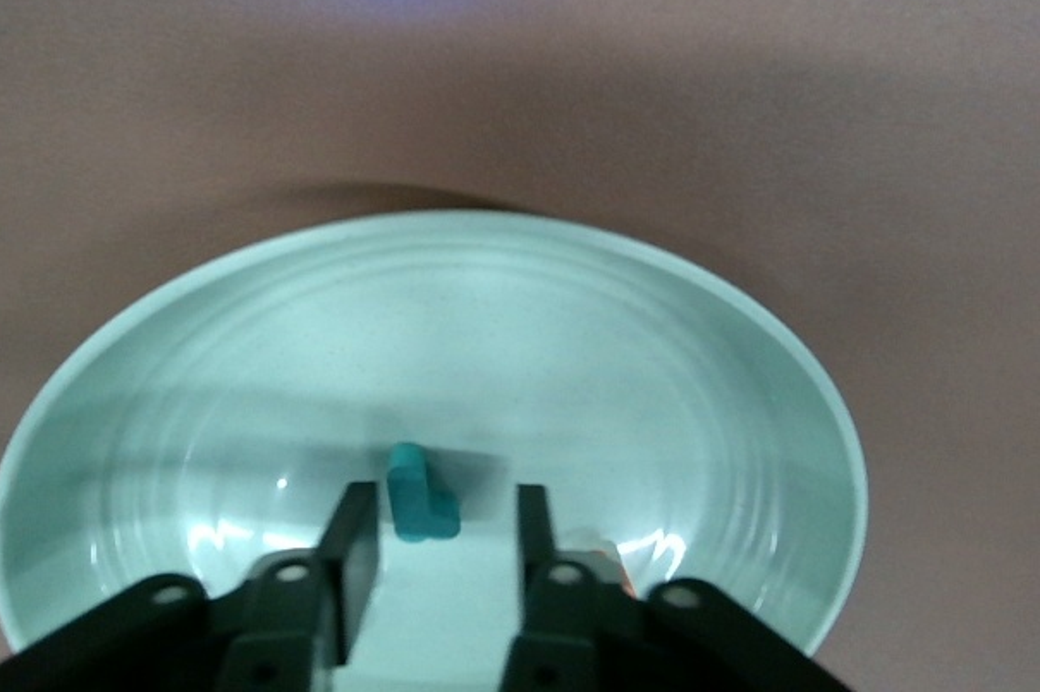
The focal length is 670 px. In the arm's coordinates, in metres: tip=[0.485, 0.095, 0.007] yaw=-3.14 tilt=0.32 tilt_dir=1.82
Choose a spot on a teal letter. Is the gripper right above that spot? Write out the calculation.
Teal letter: at (418, 495)
Going straight down, the gripper lands at: (450, 524)
Gap right in the image ~ -0.007 m
Gap up in the image ~ 0.010 m
Image right, in the arm's axes = (cos(yaw), sin(yaw)) = (cos(-3.14), sin(-3.14)) = (-1.000, -0.002)
Image up, in the arm's axes = (-sin(yaw), cos(yaw)) = (0.002, -1.000)
Move = gap right * image right + gap up * image up = -0.007 * (-1.000, -0.002) + 0.010 * (0.002, -1.000) = (0.007, -0.010) m
New position = tip + move = (0.485, 0.095) + (0.007, -0.010) = (0.492, 0.085) m
Distance to move = sqrt(0.007**2 + (-0.010)**2) = 0.012 m
Lined up (within 0.02 m)? 0.012 < 0.02, so yes
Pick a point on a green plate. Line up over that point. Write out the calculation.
Green plate: at (748, 382)
Going straight down, the gripper lands at: (450, 524)
Gap right in the image ~ 0.069 m
Gap up in the image ~ 0.038 m
Image right, in the arm's axes = (cos(yaw), sin(yaw)) = (cos(-3.14), sin(-3.14)) = (-1.000, -0.002)
Image up, in the arm's axes = (-sin(yaw), cos(yaw)) = (0.002, -1.000)
Move = gap right * image right + gap up * image up = 0.069 * (-1.000, -0.002) + 0.038 * (0.002, -1.000) = (-0.069, -0.038) m
New position = tip + move = (0.485, 0.095) + (-0.069, -0.038) = (0.416, 0.057) m
Distance to move = sqrt((-0.069)**2 + (-0.038)**2) = 0.079 m
Already lined up (within 0.02 m)? 0.079 >= 0.02, so no
